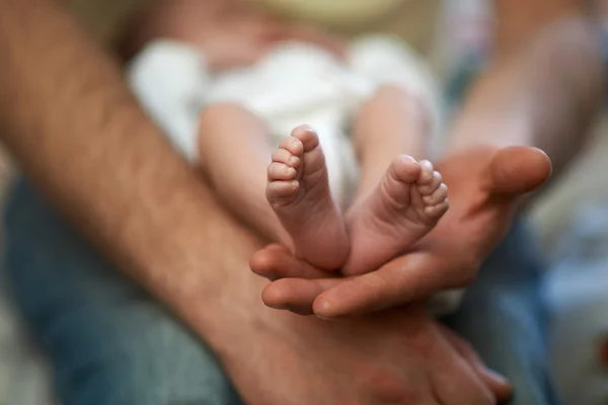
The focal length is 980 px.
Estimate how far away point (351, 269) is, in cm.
47.4
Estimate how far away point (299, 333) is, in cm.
49.3
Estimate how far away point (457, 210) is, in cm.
49.8
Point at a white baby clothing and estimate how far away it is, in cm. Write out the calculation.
Location: (286, 96)
Edge pixels: (128, 72), (441, 124)
Size in the image = sqrt((441 - 128)^2 + (124 - 72)^2) = 317 px
Actual size ≈ 22.0 cm
Depth = focal length * actual size / size in the image = 980 * 22.0 / 317 = 68.0 cm
